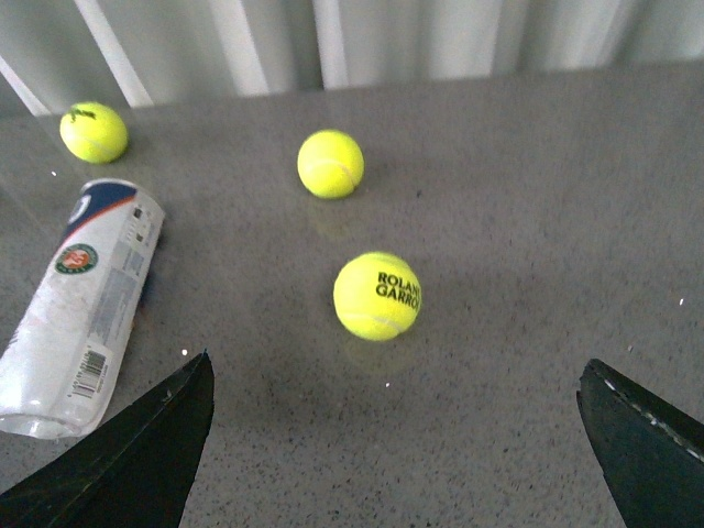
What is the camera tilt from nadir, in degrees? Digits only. 40
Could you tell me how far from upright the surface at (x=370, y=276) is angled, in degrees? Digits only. 82
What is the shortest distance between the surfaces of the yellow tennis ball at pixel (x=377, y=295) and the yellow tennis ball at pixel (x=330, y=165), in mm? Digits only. 120
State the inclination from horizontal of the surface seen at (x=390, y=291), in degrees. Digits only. 28
